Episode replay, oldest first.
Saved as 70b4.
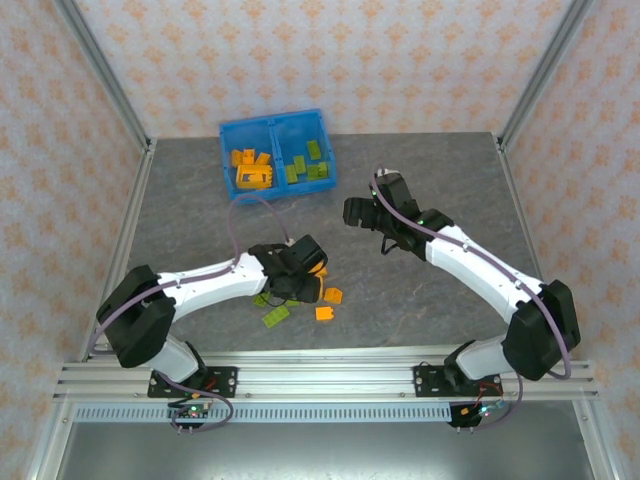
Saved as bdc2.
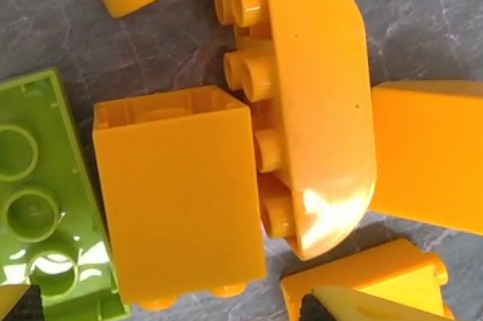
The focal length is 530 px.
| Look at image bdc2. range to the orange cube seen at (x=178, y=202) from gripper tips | 0.8 in |
